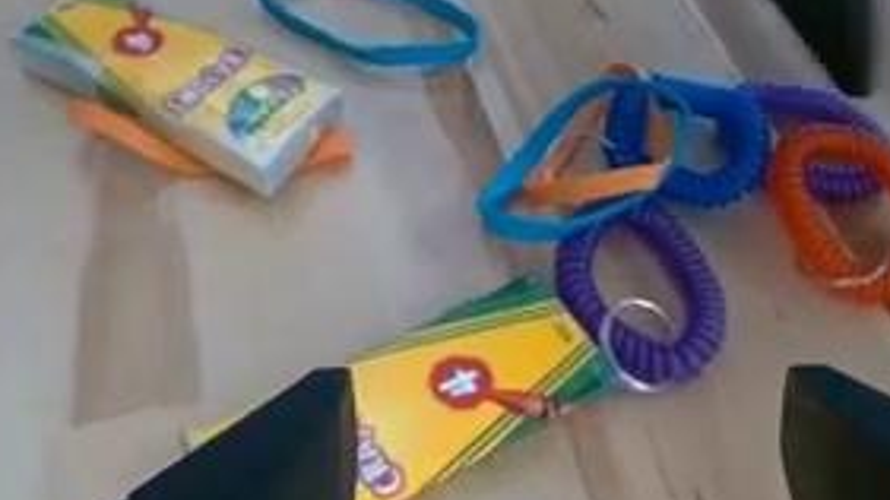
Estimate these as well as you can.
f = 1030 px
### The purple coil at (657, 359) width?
about 51 mm

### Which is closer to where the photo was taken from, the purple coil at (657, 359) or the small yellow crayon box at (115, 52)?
the purple coil

